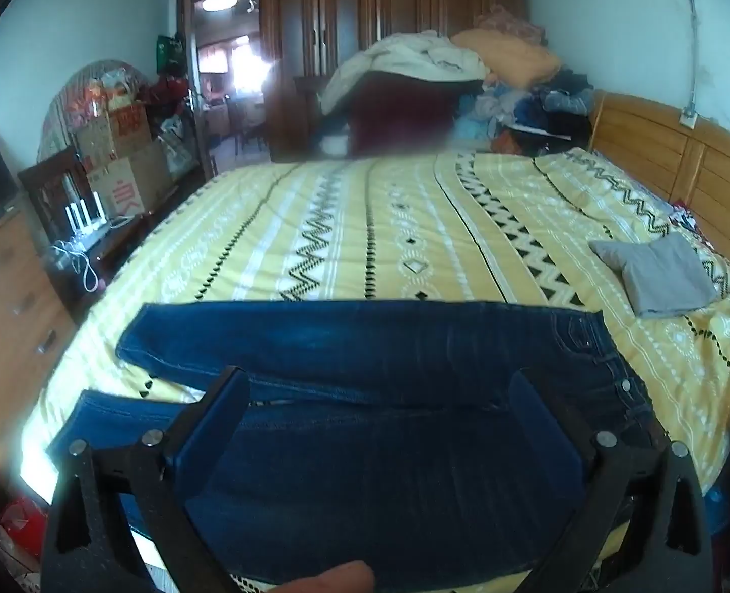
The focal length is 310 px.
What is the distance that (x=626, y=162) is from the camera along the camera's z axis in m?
0.995

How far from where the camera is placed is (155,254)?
0.736 m

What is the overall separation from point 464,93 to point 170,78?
2.100 metres

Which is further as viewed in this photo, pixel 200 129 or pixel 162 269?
pixel 200 129

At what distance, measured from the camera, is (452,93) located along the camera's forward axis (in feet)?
4.575

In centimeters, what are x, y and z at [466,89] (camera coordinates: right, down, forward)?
(56.1, -115.8, 138.5)

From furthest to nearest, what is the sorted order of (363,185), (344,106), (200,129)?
(200,129) > (344,106) > (363,185)

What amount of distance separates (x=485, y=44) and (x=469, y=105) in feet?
1.772

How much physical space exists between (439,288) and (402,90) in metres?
1.289

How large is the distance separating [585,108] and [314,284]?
1.718 metres

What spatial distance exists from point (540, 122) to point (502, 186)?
594mm

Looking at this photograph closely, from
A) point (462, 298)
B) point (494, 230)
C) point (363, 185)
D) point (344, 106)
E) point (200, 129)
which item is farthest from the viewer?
point (200, 129)

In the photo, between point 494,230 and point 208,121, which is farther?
point 208,121

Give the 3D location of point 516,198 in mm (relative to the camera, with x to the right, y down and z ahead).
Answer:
(589, -380, 1056)

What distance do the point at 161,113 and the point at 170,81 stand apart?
34.2cm

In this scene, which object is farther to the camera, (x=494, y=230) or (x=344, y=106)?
(x=344, y=106)

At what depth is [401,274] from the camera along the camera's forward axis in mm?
687

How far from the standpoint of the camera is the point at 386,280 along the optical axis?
668 millimetres

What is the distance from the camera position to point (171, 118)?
1612mm

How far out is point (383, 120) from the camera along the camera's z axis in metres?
1.458

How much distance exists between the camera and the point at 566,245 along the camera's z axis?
0.792 meters

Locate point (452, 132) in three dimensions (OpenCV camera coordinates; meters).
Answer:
(0.496, -0.940, 1.548)

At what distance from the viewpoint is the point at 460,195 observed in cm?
106.3
